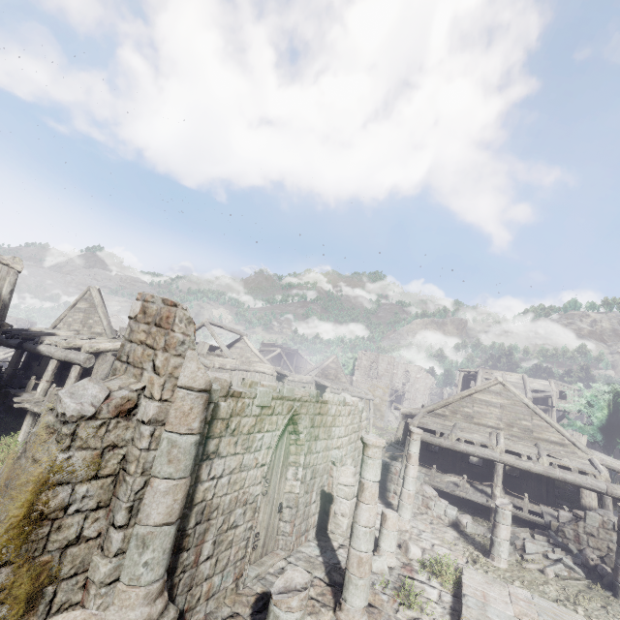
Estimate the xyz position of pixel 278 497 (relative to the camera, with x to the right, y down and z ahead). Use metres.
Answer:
(-0.92, 5.50, 9.09)

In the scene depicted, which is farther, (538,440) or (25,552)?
(538,440)

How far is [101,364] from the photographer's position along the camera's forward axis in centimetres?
1628

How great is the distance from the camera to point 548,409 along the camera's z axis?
114 feet

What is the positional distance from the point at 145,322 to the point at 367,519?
6.67m

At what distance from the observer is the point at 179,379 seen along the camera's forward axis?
4957 millimetres

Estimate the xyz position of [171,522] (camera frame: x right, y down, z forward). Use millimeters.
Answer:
(-2105, 3242, 4727)

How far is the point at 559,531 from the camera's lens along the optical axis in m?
12.7

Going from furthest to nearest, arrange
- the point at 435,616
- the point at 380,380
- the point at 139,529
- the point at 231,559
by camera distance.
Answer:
1. the point at 380,380
2. the point at 435,616
3. the point at 231,559
4. the point at 139,529

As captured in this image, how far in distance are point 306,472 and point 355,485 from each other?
10.4 feet

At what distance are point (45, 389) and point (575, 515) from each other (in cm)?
2369

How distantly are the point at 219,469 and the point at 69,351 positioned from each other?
39.9 ft

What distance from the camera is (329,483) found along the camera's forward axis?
11625mm

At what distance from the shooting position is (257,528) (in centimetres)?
832

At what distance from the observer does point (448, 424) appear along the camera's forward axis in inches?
752

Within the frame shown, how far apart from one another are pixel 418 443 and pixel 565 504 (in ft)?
36.4

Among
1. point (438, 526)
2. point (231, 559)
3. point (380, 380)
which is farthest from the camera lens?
point (380, 380)

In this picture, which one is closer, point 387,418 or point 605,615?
point 605,615

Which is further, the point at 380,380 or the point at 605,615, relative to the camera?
the point at 380,380

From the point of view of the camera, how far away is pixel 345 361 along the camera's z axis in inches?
2386

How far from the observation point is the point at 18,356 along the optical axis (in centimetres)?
1675

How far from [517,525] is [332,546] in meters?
10.9

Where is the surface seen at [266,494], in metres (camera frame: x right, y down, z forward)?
(-1.20, 5.13, 8.61)
